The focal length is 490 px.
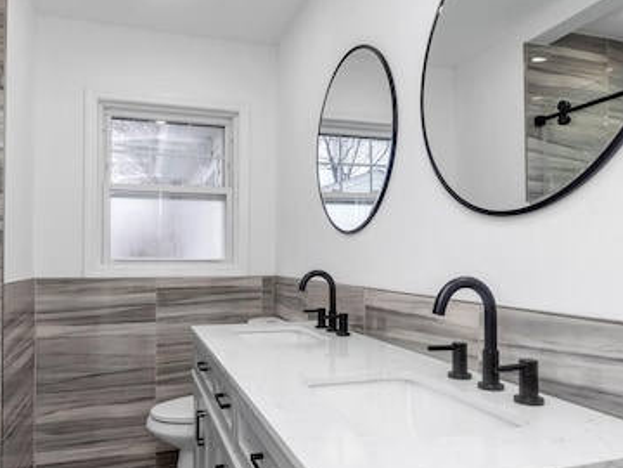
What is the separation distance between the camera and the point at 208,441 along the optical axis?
5.14ft

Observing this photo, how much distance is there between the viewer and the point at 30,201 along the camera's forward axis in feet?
8.06

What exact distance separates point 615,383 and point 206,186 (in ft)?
8.13

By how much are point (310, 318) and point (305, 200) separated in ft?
1.99

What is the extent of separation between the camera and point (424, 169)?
1.58 meters

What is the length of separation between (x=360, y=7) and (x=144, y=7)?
1.29 metres

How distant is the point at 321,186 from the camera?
7.56 ft

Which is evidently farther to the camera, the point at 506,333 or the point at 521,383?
the point at 506,333

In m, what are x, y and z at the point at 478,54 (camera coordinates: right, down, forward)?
(0.45, -0.48, 1.35)

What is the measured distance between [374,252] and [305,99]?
3.59 ft

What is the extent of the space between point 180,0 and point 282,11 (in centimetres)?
54

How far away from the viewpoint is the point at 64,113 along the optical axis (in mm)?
2643

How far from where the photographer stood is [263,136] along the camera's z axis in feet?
9.98

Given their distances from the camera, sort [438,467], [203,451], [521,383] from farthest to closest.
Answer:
[203,451] > [521,383] > [438,467]

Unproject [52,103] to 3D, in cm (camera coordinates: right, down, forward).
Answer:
(-141, -71, 262)

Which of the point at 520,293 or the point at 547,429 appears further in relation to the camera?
the point at 520,293

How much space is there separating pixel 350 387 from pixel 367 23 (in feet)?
4.60

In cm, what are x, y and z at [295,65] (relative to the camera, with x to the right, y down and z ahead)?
(-10, -93, 274)

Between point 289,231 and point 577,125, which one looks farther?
point 289,231

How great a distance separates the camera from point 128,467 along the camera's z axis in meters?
2.61

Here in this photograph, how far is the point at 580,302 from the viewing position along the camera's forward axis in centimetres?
102

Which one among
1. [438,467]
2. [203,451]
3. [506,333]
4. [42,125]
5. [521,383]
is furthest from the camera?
[42,125]

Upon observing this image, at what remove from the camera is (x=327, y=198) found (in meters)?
2.24
